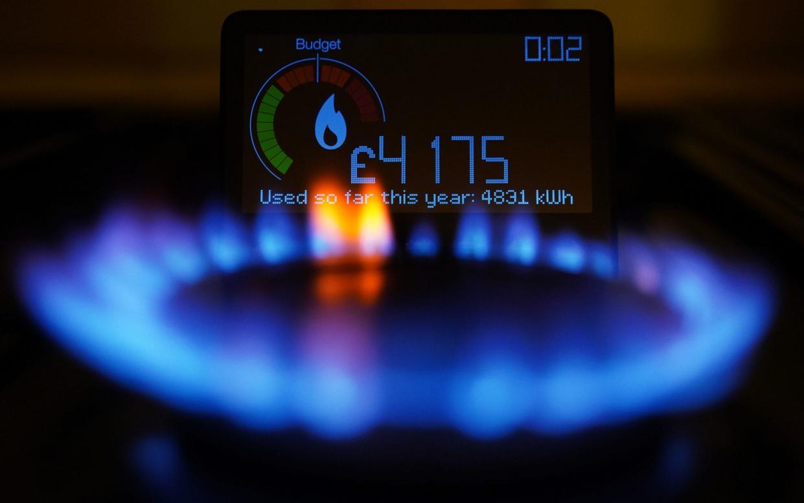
Measure the digital display located at [420, 114] for me, longest side.
A: 46.8 in
B: 9.9 in
C: 4.5 in
D: 21.5 in

C

Say the depth of the digital display located at [420, 114].
A: 28.0 in
B: 16.2 in

B

